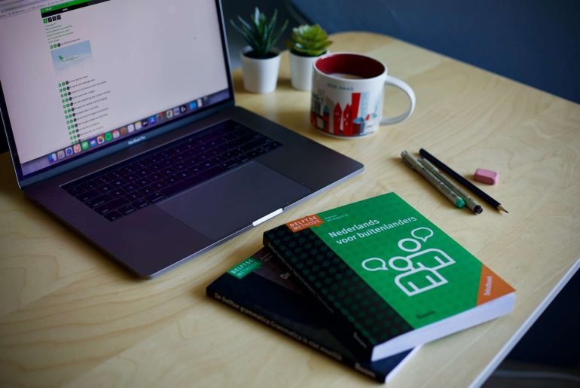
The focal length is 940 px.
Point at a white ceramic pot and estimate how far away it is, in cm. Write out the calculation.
Position in the image: (260, 71)
Opposite edges: (250, 47), (264, 92)
Size in pixels = √((264 − 250)² + (92 − 47)²) = 47 px
Actual size ≈ 6.4 cm
Distance from the camera = focal length × actual size / size in pixels = 940 × 6.4 / 47 = 128.0 cm
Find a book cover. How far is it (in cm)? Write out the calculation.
Position in the image: (390, 274)
Opposite edges: (266, 231), (505, 313)
Size in pixels = √((505 − 266)² + (313 − 231)²) = 253 px
Actual size ≈ 24.5 cm
Distance from the camera = focal length × actual size / size in pixels = 940 × 24.5 / 253 = 91.0 cm
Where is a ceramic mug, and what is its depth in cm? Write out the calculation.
Position in the image: (352, 95)
Opposite edges: (312, 90), (414, 101)
Size in pixels = √((414 − 312)² + (101 − 90)²) = 103 px
Actual size ≈ 12.6 cm
Distance from the camera = focal length × actual size / size in pixels = 940 × 12.6 / 103 = 115.0 cm
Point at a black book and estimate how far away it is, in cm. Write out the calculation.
Position in the image: (291, 310)
Opposite edges: (227, 271), (392, 375)
Size in pixels = √((392 − 227)² + (375 − 271)²) = 195 px
Actual size ≈ 18.5 cm
Distance from the camera = focal length × actual size / size in pixels = 940 × 18.5 / 195 = 89.2 cm
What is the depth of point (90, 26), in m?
1.029
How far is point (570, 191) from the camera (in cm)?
107.4
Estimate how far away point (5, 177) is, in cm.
107.7
